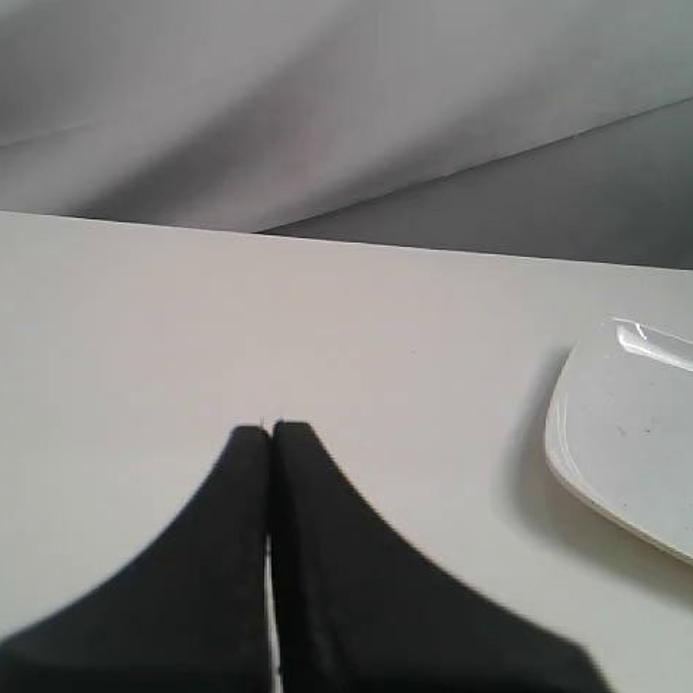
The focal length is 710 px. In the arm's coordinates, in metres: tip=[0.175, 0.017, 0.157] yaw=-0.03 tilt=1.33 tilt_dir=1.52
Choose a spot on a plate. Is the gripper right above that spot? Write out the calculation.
Plate: at (644, 441)
Going straight down, the gripper lands: below the picture
Gap right in the picture ≈ 0.256 m
Gap up in the picture ≈ 0.249 m
Picture right, in the arm's axes = (cos(yaw), sin(yaw)) = (cos(-0.03), sin(-0.03)) = (1.000, -0.030)
Picture up, in the arm's axes = (-sin(yaw), cos(yaw)) = (0.030, 1.000)
Move = gap right * picture right + gap up * picture up = 0.256 * (1.000, -0.030) + 0.249 * (0.030, 1.000) = (0.263, 0.241) m
Target = tip + move = (0.175, 0.017) + (0.263, 0.241) = (0.438, 0.258) m
Distance to move = sqrt(0.263^2 + 0.241^2) = 0.357 m
Lined up (within 0.02 m)? 0.357 >= 0.02, so no
